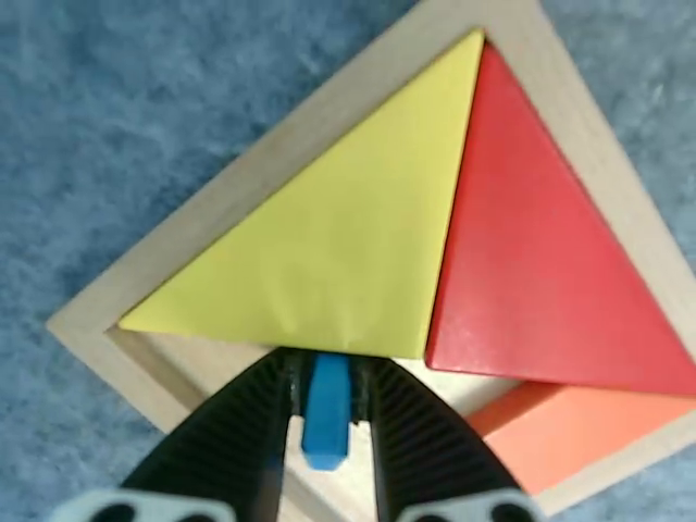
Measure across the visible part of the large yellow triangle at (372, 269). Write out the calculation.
Actual span ≈ 4.5 cm
Edges: (296, 176), (426, 335)
Apparent span = √((426 - 296)² + (335 - 176)²) = 205 px
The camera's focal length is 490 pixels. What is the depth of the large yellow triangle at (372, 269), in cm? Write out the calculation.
Depth = focal length · actual span / apparent span = 490 · 4.5 / 205 = 10.8 cm
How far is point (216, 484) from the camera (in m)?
0.078
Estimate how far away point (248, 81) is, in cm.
10.1
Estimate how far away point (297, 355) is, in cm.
11.2
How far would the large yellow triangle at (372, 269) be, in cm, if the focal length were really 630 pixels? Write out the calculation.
Depth = focal length · actual span / apparent span = 630 · 4.5 / 205 = 13.8 cm
